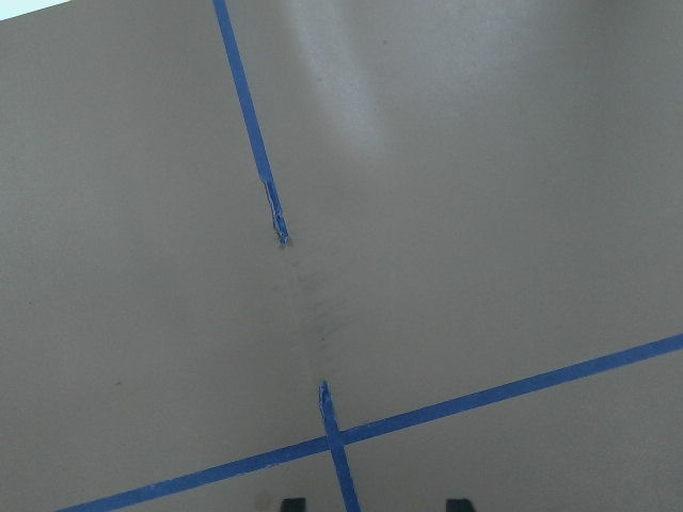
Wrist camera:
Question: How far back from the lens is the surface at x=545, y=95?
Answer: Approximately 38.6 centimeters

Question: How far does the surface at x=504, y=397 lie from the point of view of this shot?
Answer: Approximately 35.1 centimeters

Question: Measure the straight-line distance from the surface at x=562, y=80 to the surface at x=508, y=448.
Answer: Approximately 28.1 centimeters

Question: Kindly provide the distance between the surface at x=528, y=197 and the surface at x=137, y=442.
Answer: Approximately 33.9 centimeters

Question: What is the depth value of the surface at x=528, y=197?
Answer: Approximately 37.4 centimeters

